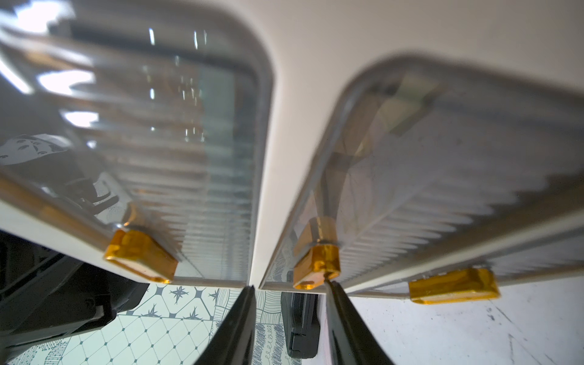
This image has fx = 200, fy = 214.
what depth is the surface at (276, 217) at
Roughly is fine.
8 cm
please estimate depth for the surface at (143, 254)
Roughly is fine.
9 cm
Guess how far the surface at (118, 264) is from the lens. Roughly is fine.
9 cm
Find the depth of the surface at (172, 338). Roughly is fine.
55 cm
